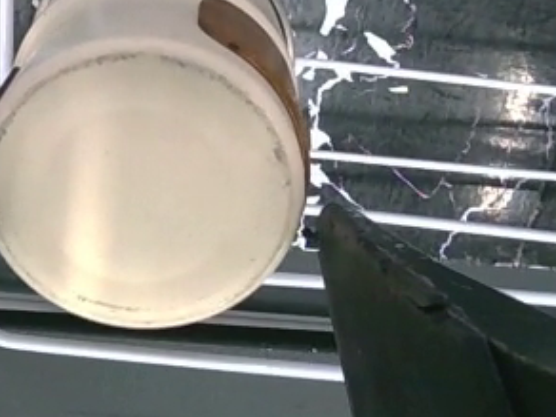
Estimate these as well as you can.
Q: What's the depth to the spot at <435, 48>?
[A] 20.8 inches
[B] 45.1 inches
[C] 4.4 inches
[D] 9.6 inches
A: [D] 9.6 inches
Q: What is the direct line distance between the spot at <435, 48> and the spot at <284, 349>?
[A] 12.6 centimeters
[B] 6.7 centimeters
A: [A] 12.6 centimeters
